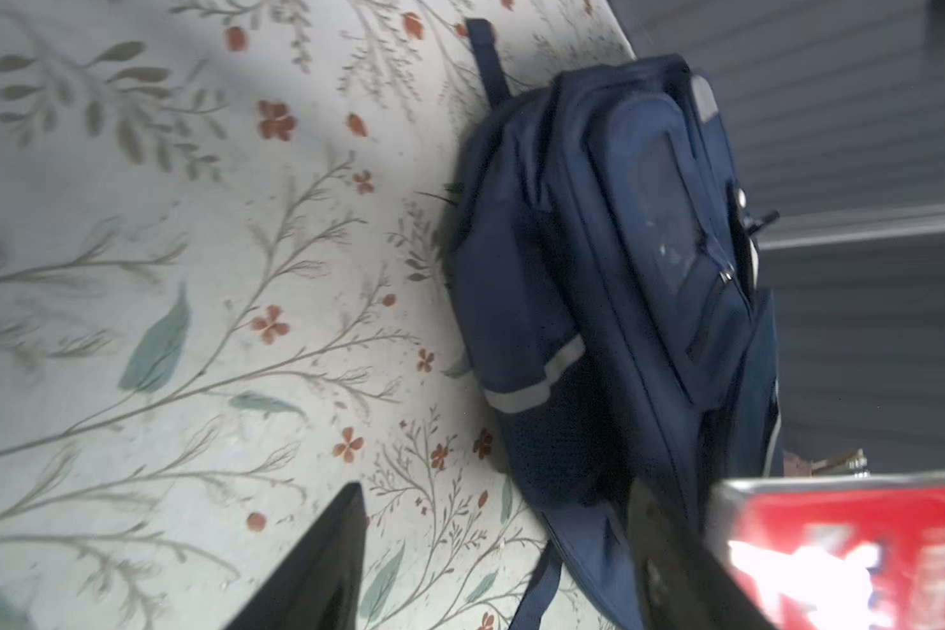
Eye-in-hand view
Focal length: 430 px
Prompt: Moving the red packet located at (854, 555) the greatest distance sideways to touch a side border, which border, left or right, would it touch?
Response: left

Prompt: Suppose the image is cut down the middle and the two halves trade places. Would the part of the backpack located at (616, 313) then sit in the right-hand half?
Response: no

